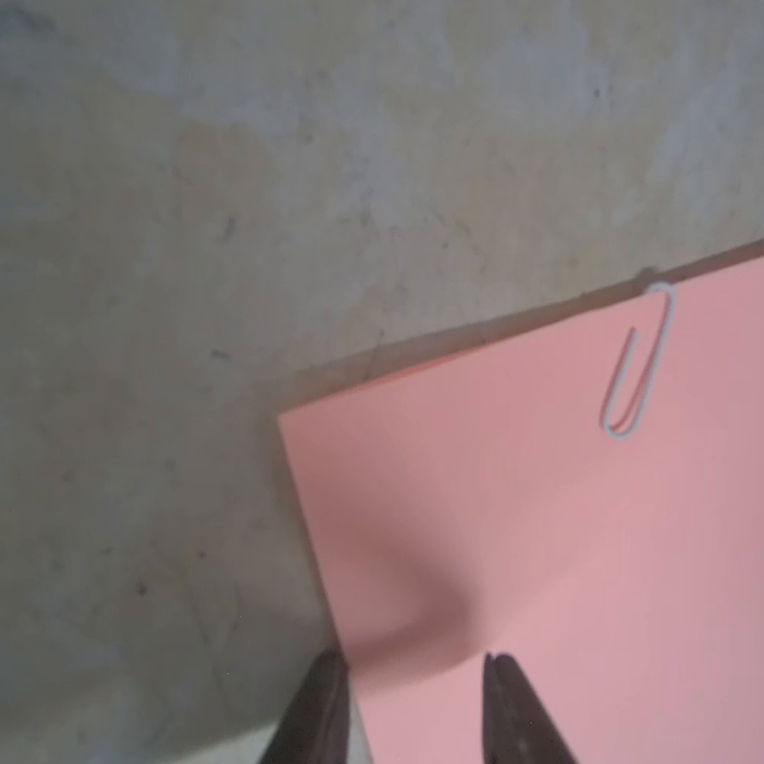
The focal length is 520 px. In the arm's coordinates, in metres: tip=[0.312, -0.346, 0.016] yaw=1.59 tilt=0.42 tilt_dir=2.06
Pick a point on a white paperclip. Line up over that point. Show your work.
White paperclip: pixel (639, 359)
Going straight down, the gripper lands at: (400, 668)
Offset right in the image ≈ 0.046 m
Offset up in the image ≈ 0.051 m
Image right, in the arm's axes = (cos(yaw), sin(yaw)) = (cos(1.59), sin(1.59)) = (-0.019, 1.000)
Image up, in the arm's axes = (-sin(yaw), cos(yaw)) = (-1.000, -0.019)
Move = offset right × image right + offset up × image up = 0.046 × (-0.019, 1.000) + 0.051 × (-1.000, -0.019) = (-0.052, 0.045) m
Goal = tip + move = (0.312, -0.346) + (-0.052, 0.045) = (0.260, -0.301) m
Length of the move = √((-0.052)² + 0.045²) = 0.069 m
Lined up already (within 0.02 m)? 0.069 ≥ 0.02, so no
